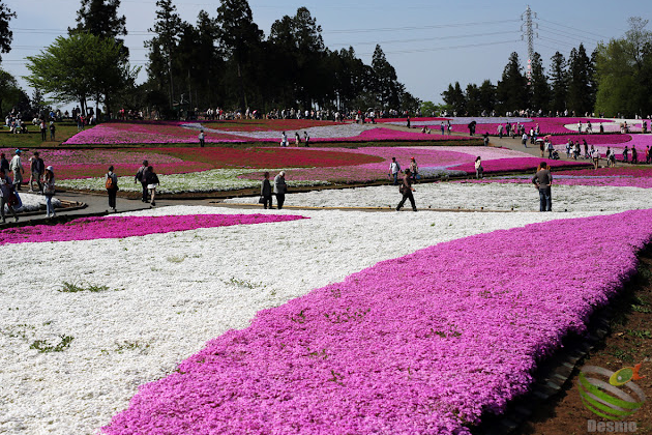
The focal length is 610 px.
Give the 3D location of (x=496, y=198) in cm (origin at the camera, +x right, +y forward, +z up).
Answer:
(908, 3254, 102)

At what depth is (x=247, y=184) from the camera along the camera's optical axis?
37674 mm

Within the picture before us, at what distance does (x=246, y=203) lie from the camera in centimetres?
3118

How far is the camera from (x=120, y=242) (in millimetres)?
19397

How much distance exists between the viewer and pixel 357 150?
6193cm

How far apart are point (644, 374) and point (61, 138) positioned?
6595cm

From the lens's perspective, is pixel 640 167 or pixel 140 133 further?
pixel 140 133

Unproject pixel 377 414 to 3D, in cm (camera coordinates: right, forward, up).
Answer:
(58, 694, -224)

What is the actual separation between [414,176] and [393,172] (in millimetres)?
1343

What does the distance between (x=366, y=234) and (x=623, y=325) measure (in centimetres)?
981

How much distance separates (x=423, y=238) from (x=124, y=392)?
12.4 m

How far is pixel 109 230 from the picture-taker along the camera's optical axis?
21.6 meters

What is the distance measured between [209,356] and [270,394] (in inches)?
70.6

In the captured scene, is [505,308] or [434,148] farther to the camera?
[434,148]

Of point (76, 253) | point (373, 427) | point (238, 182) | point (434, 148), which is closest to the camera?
point (373, 427)

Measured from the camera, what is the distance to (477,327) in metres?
9.59

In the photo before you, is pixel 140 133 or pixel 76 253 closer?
pixel 76 253

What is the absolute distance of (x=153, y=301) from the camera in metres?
12.5

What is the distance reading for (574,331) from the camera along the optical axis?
32.8 feet

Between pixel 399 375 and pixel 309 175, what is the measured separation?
113 feet

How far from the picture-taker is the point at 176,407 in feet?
23.8

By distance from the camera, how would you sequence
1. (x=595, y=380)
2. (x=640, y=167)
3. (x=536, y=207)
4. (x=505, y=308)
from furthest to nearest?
(x=640, y=167), (x=536, y=207), (x=505, y=308), (x=595, y=380)

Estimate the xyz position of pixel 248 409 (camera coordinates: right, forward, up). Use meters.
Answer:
(-0.90, 7.15, -2.25)
